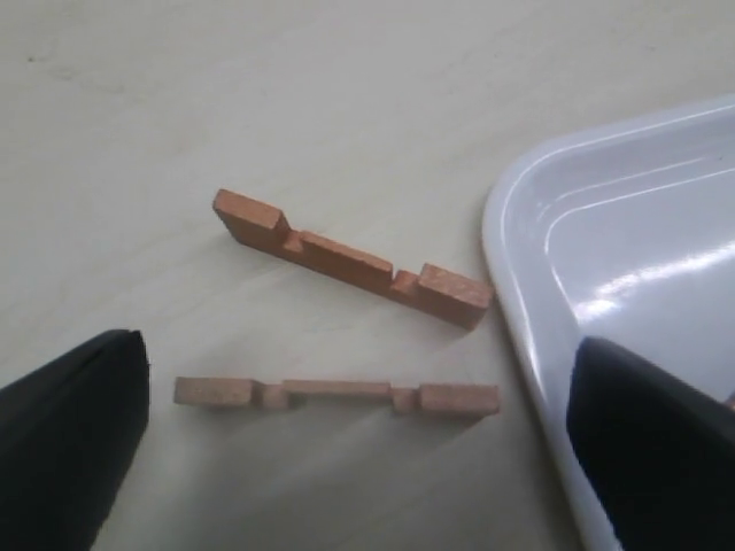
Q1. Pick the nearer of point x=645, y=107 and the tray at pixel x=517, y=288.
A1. the tray at pixel x=517, y=288

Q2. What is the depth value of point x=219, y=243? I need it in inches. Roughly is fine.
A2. 7 inches

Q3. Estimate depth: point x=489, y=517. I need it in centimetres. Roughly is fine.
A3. 14 centimetres

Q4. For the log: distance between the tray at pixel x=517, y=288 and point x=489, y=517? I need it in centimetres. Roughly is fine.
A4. 6 centimetres

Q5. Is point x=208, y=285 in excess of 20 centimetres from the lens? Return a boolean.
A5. false

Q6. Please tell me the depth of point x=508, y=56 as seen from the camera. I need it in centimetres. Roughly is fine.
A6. 19 centimetres

